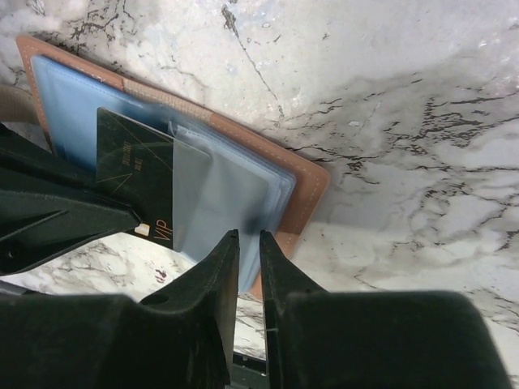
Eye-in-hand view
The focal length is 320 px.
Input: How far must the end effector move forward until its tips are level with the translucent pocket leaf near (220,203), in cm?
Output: 1.8 cm.
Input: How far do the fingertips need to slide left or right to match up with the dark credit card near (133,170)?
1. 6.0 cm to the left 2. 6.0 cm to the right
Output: 1
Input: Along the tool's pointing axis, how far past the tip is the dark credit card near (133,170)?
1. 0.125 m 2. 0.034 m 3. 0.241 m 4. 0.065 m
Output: 2
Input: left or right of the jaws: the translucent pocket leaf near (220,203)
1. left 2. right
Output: 1
